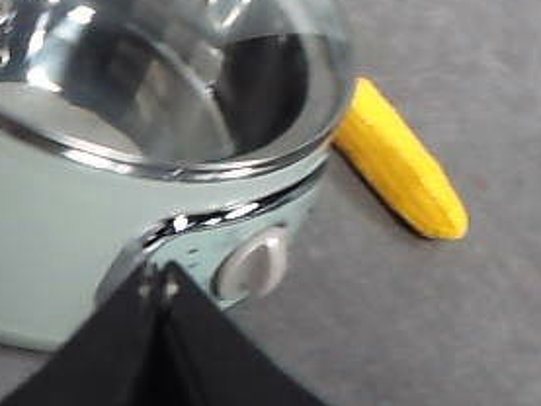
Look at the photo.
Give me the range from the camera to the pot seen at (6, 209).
311 mm
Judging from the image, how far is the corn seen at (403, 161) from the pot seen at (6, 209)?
310 mm
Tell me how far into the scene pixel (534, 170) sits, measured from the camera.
689 mm
